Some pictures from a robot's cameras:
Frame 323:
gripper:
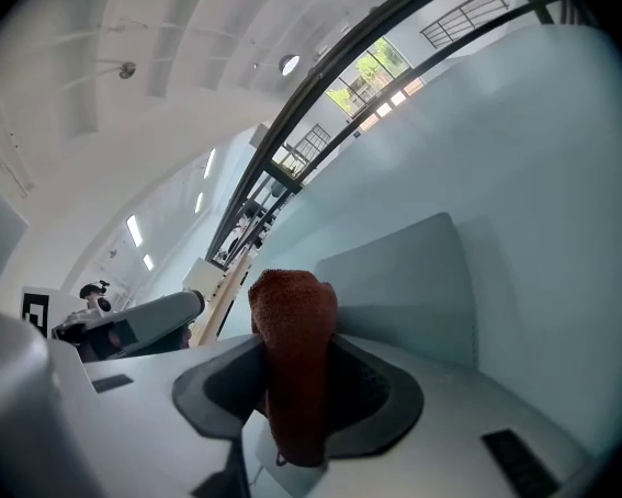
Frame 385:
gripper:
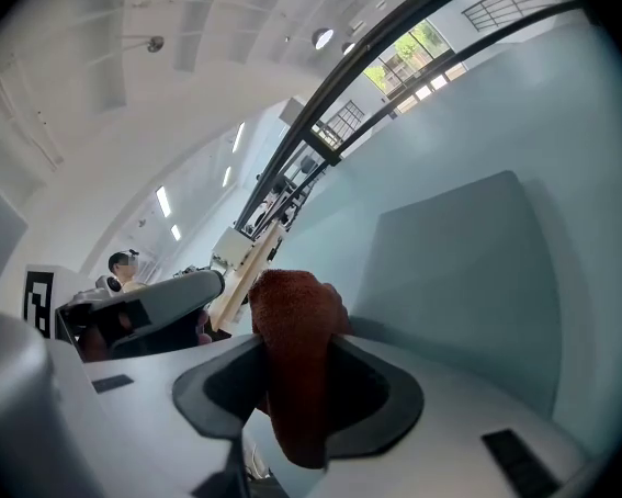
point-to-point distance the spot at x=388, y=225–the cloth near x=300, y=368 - 6.8 inches.
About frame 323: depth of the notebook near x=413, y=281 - 4.0 inches.
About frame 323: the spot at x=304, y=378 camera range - 2.9 inches.
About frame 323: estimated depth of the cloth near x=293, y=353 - 3.0 inches.
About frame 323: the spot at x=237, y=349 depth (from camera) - 2.6 inches.
